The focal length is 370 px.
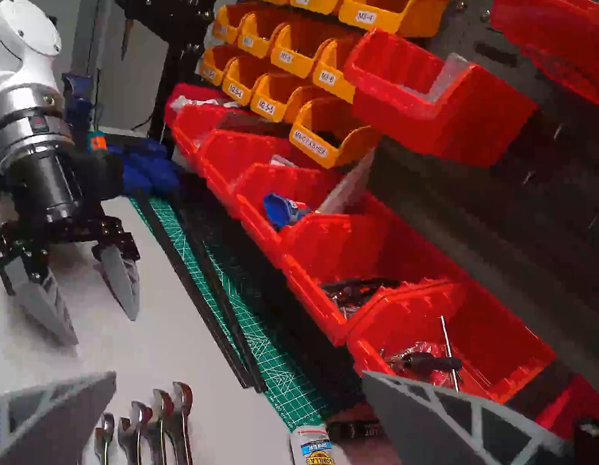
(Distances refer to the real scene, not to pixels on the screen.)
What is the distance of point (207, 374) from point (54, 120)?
0.278 m

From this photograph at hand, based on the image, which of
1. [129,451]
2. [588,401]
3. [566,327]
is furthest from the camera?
[566,327]

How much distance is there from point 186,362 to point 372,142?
1.053 feet

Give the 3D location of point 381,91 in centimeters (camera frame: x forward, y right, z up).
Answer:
(29.9, 6.4, 11.0)

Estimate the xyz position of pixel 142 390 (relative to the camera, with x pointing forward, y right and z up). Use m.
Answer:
(0.286, -0.133, -0.134)

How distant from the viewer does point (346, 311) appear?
0.368 metres

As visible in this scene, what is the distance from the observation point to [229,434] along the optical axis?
29.0cm

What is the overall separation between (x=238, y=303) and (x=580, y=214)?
14.09 inches

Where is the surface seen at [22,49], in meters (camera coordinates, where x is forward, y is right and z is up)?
(0.290, -0.246, 0.174)

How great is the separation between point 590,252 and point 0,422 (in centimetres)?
41.4

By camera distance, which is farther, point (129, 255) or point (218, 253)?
point (218, 253)

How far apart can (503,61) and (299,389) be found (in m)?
0.389

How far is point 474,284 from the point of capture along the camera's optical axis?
360mm

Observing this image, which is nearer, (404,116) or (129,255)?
(404,116)

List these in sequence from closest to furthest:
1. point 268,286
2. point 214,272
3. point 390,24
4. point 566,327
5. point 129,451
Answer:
point 129,451, point 566,327, point 390,24, point 214,272, point 268,286

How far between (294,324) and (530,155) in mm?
304

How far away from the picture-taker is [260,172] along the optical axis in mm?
406

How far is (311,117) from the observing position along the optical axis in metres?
0.495

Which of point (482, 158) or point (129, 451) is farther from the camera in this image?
point (482, 158)

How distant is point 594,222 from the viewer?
0.315 m

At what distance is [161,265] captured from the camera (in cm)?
44.1

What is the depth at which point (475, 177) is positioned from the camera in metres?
0.405

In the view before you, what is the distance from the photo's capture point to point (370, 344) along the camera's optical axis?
0.292 m
